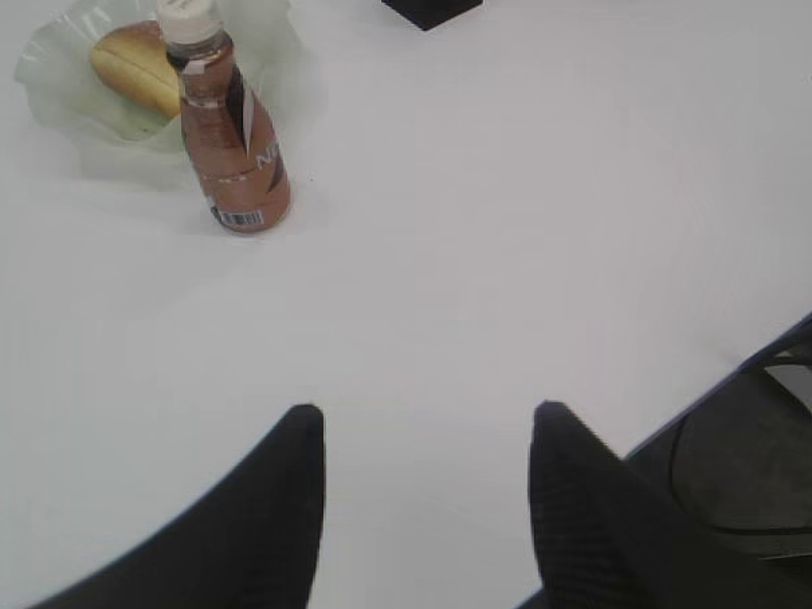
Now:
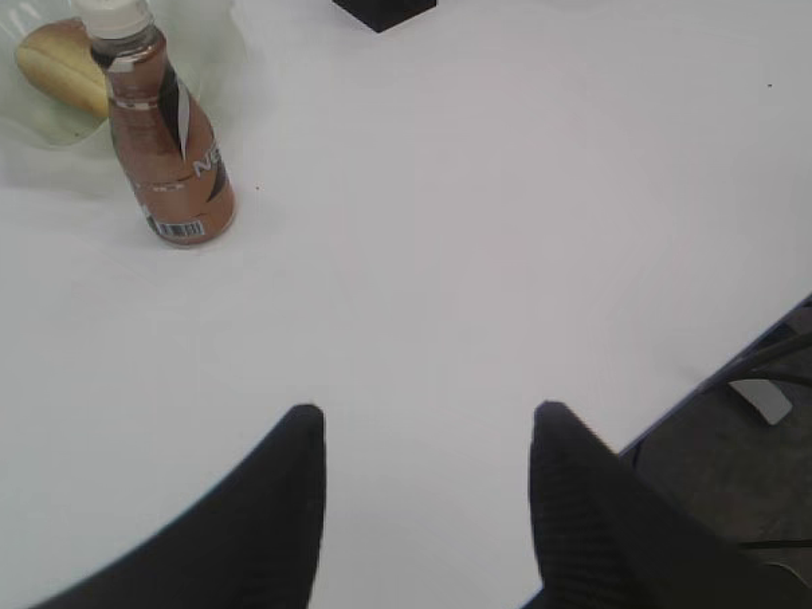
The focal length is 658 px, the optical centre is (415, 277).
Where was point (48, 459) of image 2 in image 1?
[128, 425]
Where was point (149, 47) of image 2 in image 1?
[219, 51]
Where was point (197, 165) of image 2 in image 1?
[259, 159]
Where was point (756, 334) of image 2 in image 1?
[790, 320]
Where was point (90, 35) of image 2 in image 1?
[166, 40]
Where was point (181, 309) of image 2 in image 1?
[244, 291]
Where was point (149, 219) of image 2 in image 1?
[213, 209]
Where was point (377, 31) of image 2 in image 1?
[424, 29]
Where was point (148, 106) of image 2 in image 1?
[216, 105]
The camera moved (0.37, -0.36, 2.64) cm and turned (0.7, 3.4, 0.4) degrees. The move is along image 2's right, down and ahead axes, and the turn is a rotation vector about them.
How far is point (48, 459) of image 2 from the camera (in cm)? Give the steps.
Match in image 1: (128, 425)
Lens distortion: small
Corrected for the turn = (128, 425) rotated by (-0.7, -3.4, -0.4) degrees = (80, 440)
Disparity in x = 80 − 48 = 32 px
Pixels from centre = 80 − 415 = -335 px
Depth = (focal length × move right − pixels from centre × move ahead) ÷ disparity = (658 × 0.37 − (-335) × 2.64) ÷ 32 = (243.46 − (-884.4)) ÷ 32 = 1127.86 ÷ 32 = 35.2 cm
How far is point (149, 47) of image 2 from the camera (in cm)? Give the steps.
Match in image 1: (219, 51)
Lens distortion: small
Corrected for the turn = (219, 51) rotated by (-0.7, -3.4, -0.4) degrees = (175, 57)
Disparity in x = 175 − 149 = 26 px
Pixels from centre = 175 − 415 = -240 px
Depth = (focal length × move right − pixels from centre × move ahead) ÷ disparity = (658 × 0.37 − (-240) × 2.64) ÷ 26 = (243.46 − (-633.6)) ÷ 26 = 877.06 ÷ 26 = 33.7 cm
